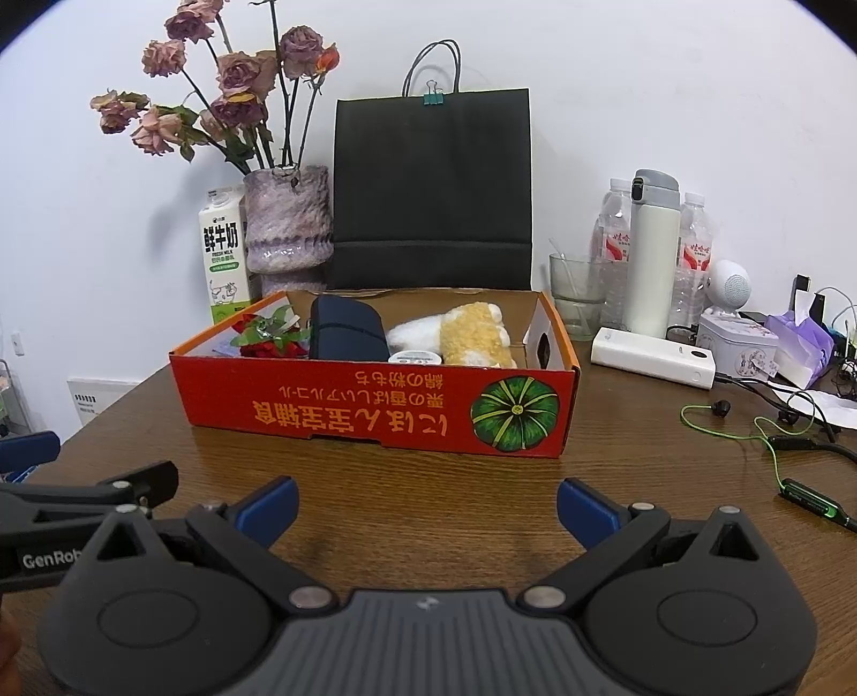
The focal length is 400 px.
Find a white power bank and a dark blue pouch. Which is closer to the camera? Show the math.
White power bank: pixel (653, 357), depth ~ 38.6 cm
Dark blue pouch: pixel (348, 329), depth ~ 33.2 cm
Compare the depths: 33.2 < 38.6
Closer to the camera: dark blue pouch
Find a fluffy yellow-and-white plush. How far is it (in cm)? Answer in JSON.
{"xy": [471, 334], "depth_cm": 30.9}
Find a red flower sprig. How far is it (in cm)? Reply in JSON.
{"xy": [268, 337], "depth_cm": 28.3}
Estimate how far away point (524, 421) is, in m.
0.26
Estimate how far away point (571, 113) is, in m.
0.46
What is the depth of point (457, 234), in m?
0.47
